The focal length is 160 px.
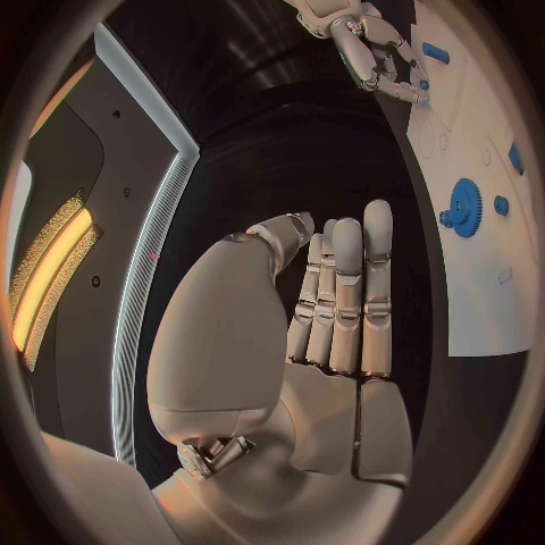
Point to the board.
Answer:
(483, 295)

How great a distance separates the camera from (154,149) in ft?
4.32

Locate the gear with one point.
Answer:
(466,206)

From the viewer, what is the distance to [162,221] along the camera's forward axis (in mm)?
1531

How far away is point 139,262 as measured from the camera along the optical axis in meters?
1.33

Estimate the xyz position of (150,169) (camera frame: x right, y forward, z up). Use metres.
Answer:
(-1.501, 1.334, 1.003)

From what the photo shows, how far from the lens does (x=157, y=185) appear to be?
1453 mm

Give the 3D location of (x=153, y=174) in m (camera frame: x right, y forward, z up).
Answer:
(-1.478, 1.386, 0.971)

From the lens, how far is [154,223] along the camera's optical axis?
1463 millimetres

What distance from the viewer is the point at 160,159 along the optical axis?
55.82 inches

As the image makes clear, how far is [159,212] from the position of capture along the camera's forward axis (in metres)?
1.49

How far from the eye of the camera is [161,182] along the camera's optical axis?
1.50m
